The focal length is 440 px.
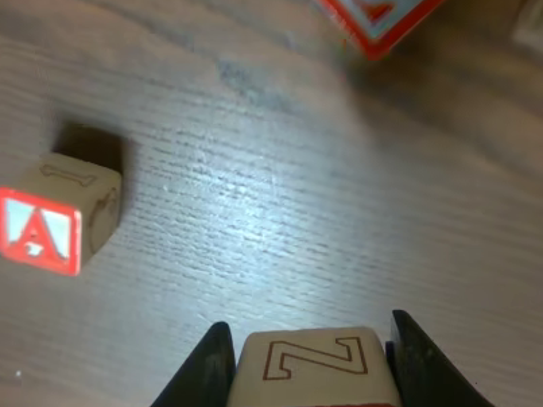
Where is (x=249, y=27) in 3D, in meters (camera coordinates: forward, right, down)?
(0.139, -0.007, -0.056)

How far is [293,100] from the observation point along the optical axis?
0.485 feet

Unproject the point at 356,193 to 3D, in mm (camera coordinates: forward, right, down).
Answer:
(160, 32, -4)

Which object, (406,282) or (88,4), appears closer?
(88,4)

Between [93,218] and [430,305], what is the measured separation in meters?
0.14

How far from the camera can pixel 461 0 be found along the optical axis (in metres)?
0.12

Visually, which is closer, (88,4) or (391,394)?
(391,394)

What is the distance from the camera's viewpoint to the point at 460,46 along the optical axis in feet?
0.43

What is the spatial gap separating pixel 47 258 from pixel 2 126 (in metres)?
0.06

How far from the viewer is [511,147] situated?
0.468ft

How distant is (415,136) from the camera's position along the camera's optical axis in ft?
0.48

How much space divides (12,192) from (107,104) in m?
0.04

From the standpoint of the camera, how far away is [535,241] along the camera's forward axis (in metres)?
0.16

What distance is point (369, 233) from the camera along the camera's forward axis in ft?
0.55

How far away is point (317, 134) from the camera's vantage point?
152mm

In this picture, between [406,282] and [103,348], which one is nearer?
[406,282]

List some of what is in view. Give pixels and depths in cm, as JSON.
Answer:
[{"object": "wooden cube", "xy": [306, 371], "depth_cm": 7.7}, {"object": "block", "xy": [39, 229], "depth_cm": 15.3}]
